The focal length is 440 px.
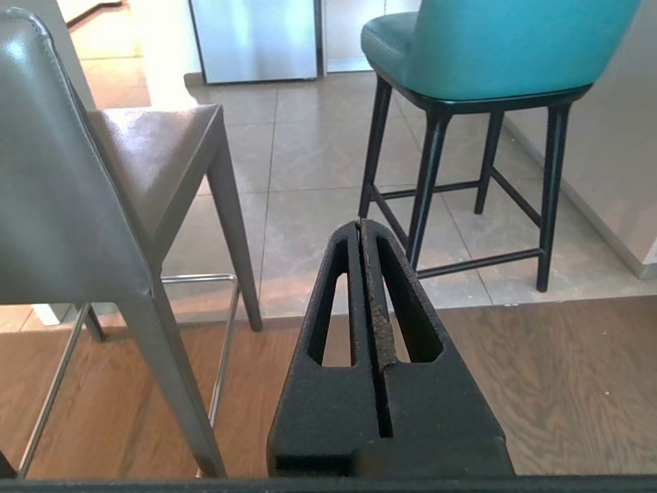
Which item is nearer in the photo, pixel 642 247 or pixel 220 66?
pixel 642 247

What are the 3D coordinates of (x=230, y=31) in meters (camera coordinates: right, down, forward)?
(-0.508, -1.118, 2.275)

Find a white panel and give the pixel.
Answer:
(636, 116)

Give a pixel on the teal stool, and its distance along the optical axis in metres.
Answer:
[485,48], 0.711 metres

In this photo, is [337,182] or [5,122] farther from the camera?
[337,182]

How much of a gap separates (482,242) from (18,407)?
1.27 m

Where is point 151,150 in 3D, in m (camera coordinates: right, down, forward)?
(-0.248, -0.134, 0.611)

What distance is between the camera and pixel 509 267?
1.26 meters

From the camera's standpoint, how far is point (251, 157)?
1806 millimetres

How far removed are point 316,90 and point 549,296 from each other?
5.513 ft

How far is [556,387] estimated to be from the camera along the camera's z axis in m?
0.95

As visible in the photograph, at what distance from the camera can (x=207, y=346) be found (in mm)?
1065

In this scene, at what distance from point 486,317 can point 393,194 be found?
45.2 cm

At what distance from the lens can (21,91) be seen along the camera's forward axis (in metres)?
0.30

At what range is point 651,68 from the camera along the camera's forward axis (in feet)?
3.39

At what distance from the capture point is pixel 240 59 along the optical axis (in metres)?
2.37

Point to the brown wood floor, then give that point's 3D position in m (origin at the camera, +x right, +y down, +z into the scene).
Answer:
(567,383), at (0.523, 0.299, 0.960)

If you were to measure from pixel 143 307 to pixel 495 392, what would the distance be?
0.79 meters

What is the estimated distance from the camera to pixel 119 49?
3.05m

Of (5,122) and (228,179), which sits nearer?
(5,122)

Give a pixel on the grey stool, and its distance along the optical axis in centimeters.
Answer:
(14,172), 34.4 centimeters
